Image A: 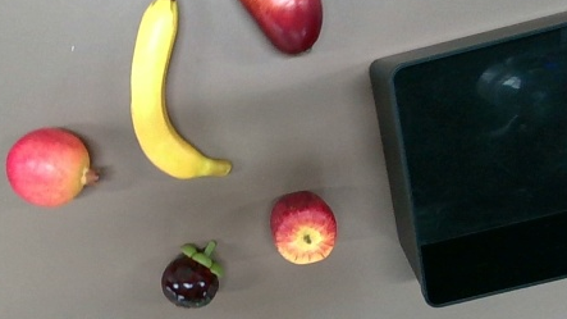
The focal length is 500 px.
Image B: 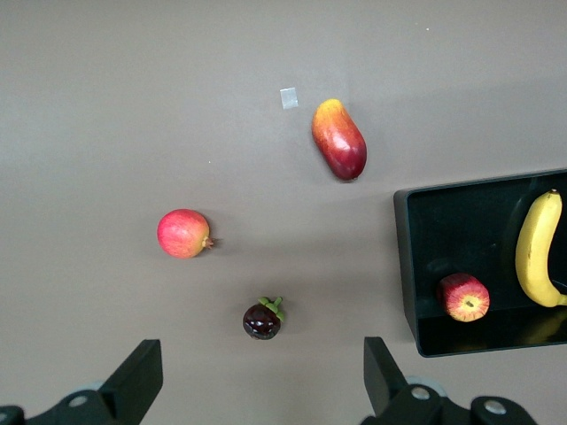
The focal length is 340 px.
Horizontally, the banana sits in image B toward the right.
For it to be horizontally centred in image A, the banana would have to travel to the right.
